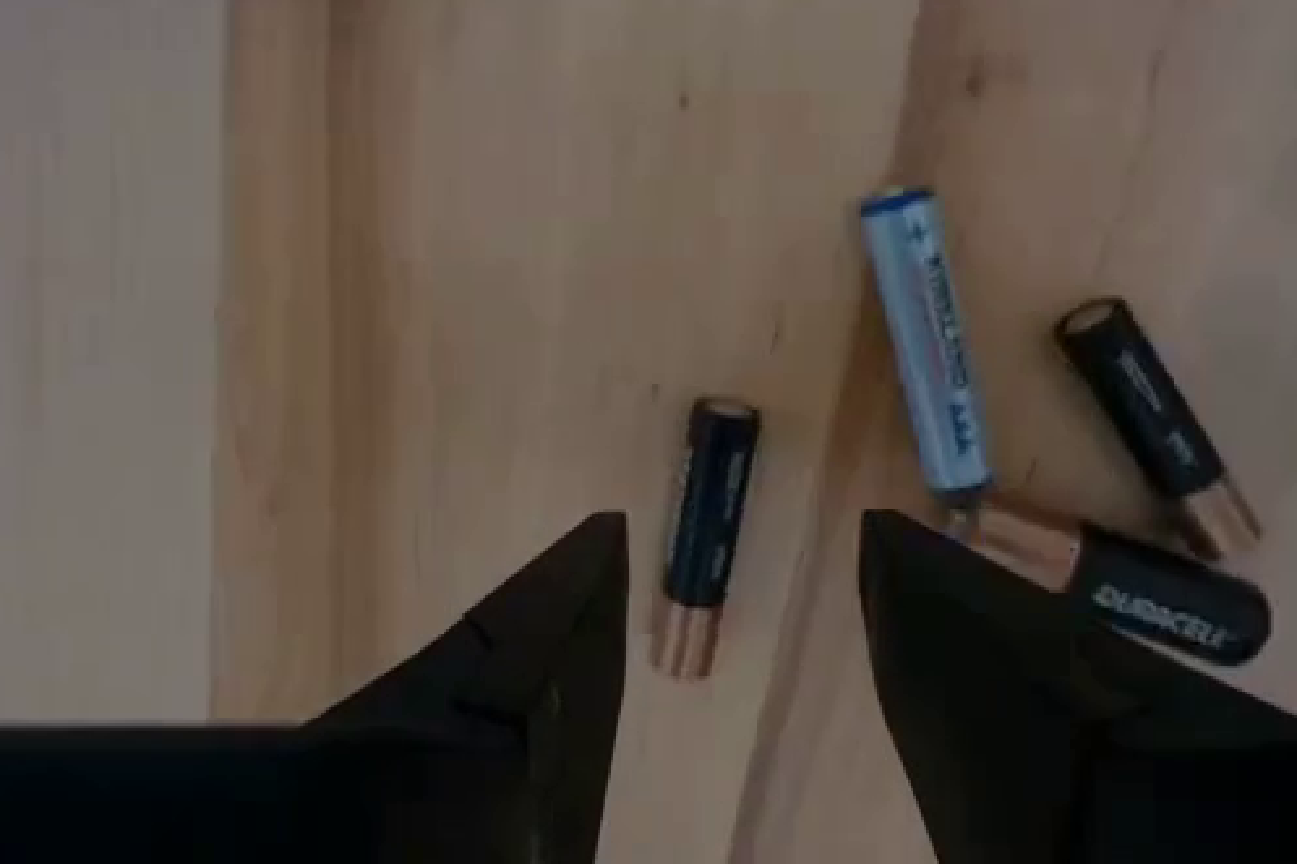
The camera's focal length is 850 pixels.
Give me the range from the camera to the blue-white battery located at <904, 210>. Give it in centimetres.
It's 11.1 cm away.

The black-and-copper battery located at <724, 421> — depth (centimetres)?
The black-and-copper battery located at <724, 421> sits about 12.2 cm away.

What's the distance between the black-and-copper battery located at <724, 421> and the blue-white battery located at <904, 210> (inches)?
Somewhere around 1.5 in.

